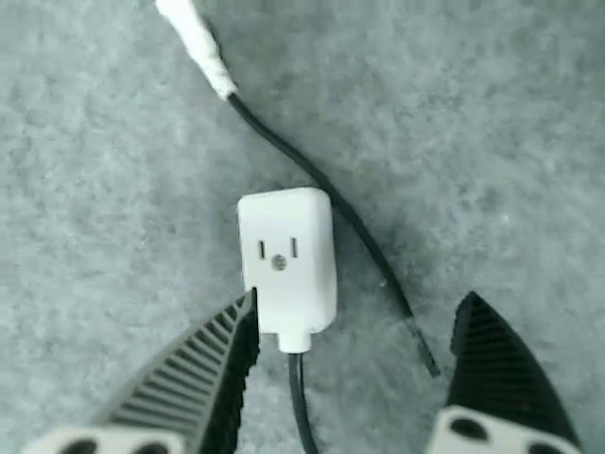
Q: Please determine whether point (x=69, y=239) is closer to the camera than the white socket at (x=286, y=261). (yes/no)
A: No.
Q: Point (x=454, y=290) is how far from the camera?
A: 15.0 cm.
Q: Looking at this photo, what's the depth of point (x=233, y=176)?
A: 17.3 cm.
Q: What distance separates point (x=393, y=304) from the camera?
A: 15.7 cm.
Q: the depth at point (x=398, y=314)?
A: 15.7 cm.
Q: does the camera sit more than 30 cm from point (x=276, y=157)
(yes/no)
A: No.
